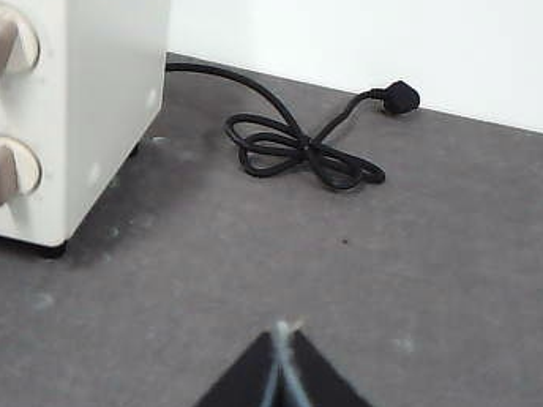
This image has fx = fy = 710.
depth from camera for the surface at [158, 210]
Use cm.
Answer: I'd estimate 52.7cm.
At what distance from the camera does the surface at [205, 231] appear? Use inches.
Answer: The surface at [205, 231] sits about 20.4in away.
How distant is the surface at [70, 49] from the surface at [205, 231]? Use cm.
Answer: 19.0cm
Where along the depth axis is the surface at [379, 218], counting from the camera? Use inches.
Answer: Approximately 22.6in.
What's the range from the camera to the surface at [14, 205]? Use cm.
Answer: Its depth is about 41.4cm.
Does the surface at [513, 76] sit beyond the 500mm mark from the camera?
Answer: yes
